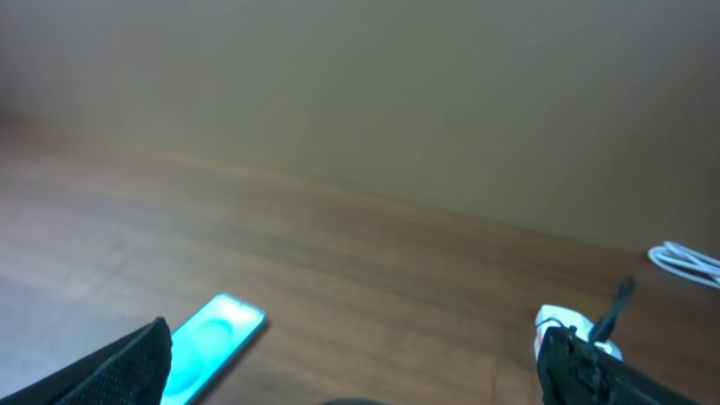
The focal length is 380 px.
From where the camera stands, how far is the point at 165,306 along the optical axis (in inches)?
16.37

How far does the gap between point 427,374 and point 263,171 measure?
0.485 m

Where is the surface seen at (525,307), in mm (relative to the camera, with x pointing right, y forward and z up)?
(207, 477, -131)

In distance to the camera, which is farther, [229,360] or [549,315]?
[549,315]

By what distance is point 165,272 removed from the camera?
462 mm

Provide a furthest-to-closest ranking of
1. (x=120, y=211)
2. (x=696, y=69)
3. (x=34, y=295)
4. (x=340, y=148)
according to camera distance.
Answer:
(x=340, y=148)
(x=120, y=211)
(x=696, y=69)
(x=34, y=295)

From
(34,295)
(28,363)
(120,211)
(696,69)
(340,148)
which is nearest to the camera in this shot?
(28,363)

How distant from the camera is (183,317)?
405mm

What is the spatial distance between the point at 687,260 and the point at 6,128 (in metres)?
1.258

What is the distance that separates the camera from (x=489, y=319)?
0.454m

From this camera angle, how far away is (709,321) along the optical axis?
0.491 m

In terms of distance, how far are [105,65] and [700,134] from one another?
98.1 centimetres

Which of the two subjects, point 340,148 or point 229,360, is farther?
point 340,148

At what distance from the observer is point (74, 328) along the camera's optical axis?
0.377m

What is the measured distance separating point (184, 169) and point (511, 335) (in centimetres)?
59.8

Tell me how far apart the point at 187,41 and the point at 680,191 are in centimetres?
81.1

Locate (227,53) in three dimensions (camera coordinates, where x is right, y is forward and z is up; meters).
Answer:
(-0.225, 0.643, 0.252)

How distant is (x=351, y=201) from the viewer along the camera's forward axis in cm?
66.1

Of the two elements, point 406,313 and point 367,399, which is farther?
point 406,313

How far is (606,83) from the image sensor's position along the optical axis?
513 millimetres

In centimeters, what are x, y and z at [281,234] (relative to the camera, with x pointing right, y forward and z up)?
(-11.4, 55.6, -4.6)

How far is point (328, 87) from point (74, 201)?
1.402 feet

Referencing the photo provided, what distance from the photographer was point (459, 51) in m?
0.544
